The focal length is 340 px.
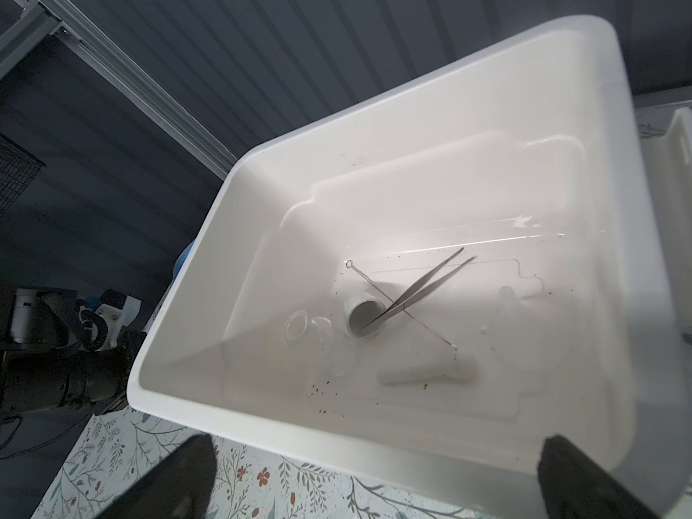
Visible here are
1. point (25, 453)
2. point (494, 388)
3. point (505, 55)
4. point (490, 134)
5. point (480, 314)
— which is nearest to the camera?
point (505, 55)

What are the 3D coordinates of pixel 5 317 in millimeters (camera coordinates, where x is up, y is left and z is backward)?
(-55, 337, -368)

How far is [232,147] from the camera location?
81.2 centimetres

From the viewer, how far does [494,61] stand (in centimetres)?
20.6

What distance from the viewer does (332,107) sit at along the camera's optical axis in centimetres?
56.0

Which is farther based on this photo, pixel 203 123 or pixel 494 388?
pixel 203 123

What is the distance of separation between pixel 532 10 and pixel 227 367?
1.434 feet

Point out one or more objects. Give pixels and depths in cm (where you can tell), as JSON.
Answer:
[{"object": "clear glass dish", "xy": [299, 328]}, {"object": "white pestle", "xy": [426, 372], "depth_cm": 31.3}, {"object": "small white cup-like mortar", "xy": [364, 316], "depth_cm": 35.2}]

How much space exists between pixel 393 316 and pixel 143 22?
59.9 cm

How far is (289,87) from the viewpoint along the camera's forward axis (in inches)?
22.20

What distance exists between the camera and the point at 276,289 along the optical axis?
36.5 cm

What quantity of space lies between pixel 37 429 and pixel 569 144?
0.881 m

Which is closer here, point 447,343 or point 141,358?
point 141,358

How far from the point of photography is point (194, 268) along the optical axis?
30.8cm

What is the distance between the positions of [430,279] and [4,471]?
0.767 metres

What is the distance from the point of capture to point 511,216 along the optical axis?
0.992 ft

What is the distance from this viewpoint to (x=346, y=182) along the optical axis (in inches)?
13.20

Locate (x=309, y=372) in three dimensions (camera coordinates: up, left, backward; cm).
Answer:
(-12.3, 4.1, -39.8)
